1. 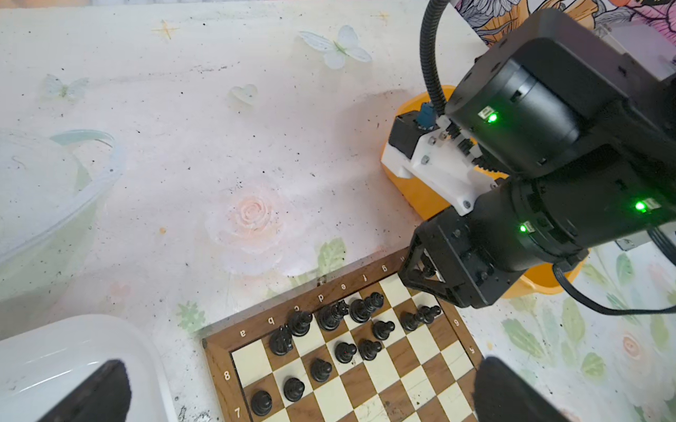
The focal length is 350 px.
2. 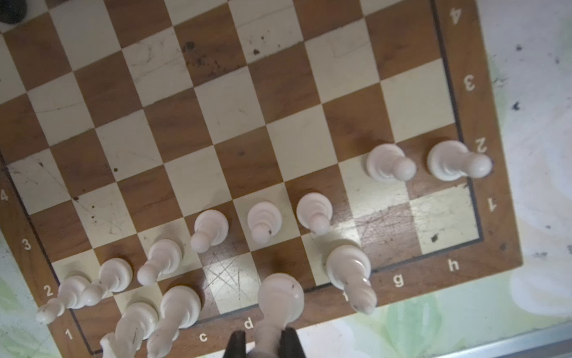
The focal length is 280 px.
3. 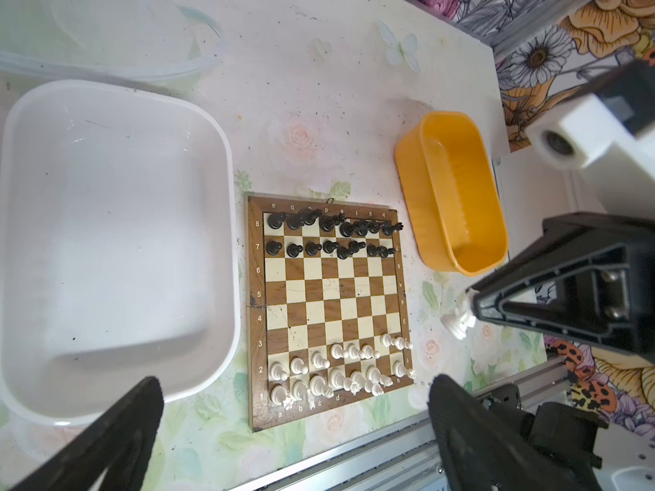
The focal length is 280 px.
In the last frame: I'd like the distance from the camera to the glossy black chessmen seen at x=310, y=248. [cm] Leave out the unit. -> 34.4
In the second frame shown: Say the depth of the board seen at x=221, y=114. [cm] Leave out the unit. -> 12.4
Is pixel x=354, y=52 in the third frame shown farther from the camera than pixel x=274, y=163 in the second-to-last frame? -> Yep.
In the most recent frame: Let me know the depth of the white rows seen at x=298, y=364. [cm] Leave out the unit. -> 31.6
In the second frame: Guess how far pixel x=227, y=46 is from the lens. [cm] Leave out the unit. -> 12.0
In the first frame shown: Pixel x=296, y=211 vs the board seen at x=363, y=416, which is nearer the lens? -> board seen at x=363, y=416
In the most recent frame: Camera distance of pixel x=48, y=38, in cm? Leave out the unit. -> 23.9
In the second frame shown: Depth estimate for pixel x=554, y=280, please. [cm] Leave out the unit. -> 15.3
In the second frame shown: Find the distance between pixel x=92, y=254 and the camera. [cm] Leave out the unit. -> 13.3
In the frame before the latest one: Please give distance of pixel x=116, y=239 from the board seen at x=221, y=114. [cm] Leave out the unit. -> 7.9
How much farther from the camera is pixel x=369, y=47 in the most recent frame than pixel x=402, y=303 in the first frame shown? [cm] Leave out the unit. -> 12.2
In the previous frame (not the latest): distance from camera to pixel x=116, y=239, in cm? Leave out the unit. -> 13.2
